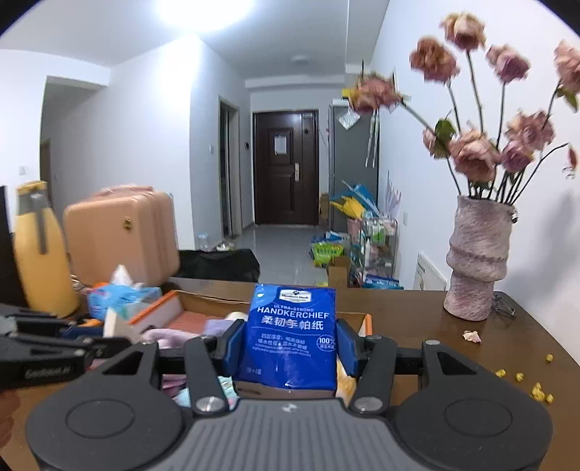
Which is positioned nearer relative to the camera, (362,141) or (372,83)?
(372,83)

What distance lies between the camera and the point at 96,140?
257.5cm

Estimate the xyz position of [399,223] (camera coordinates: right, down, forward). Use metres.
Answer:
(0.805, -0.281, 1.888)

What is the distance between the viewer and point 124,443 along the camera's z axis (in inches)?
1.45

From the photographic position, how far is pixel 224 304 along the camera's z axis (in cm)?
42.6

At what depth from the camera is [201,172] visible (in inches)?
112.64

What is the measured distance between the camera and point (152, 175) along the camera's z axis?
263.3 cm

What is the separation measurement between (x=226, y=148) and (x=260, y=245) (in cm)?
152.6

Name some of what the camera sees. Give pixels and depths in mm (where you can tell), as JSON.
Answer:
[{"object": "yellow bottle", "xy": [40, 254]}, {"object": "blue handkerchief tissue pack", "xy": [292, 333], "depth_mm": 127}]

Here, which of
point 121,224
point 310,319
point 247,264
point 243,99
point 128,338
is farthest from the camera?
point 243,99

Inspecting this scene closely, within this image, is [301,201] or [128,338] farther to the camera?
[301,201]

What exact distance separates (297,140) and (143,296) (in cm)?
455.0

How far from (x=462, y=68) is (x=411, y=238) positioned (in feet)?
3.625

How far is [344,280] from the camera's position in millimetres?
2123

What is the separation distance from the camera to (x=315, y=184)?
15.119ft

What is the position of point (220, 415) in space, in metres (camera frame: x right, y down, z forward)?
(-0.016, 0.035, 0.053)

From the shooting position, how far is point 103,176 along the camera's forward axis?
270.8cm

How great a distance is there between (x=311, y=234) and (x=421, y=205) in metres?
2.885
